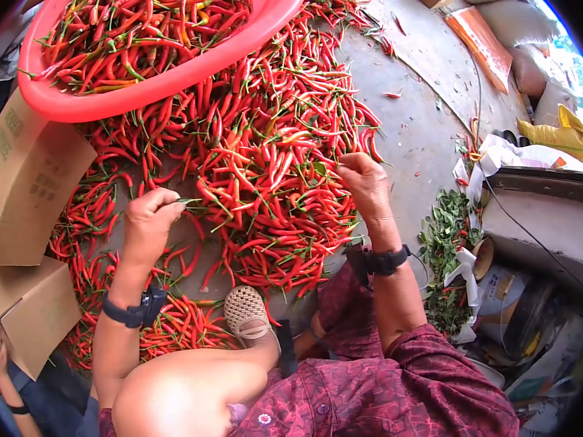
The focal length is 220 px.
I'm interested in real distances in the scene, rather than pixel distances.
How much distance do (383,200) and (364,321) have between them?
240mm

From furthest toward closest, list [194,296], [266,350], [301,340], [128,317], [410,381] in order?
[301,340] → [194,296] → [266,350] → [128,317] → [410,381]

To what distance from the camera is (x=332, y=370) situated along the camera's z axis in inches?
8.91

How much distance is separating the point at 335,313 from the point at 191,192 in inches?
15.24

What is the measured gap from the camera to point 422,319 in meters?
0.29

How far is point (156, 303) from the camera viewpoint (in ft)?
0.91

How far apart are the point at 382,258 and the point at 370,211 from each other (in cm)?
7.4

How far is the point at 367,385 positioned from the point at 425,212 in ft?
1.71

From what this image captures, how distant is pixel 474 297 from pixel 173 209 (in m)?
0.87

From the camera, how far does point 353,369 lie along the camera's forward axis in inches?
8.76

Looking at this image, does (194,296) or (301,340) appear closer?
(194,296)

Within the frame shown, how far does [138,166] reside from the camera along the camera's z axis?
15.35 inches

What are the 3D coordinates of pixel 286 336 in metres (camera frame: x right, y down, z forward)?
(-0.011, 0.297, 0.507)

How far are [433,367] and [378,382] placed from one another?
80 mm

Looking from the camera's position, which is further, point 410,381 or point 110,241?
point 110,241

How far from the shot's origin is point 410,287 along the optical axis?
0.31 m

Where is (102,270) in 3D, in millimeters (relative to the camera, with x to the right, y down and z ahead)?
(-472, 128, 400)

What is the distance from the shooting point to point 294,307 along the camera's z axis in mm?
500

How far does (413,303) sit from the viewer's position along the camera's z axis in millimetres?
298

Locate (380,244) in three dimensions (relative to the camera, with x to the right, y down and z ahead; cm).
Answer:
(13.7, 3.9, 32.5)

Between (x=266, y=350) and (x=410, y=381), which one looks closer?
(x=410, y=381)

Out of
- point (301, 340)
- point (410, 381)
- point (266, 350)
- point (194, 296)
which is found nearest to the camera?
point (410, 381)

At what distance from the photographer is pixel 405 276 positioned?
0.31 m
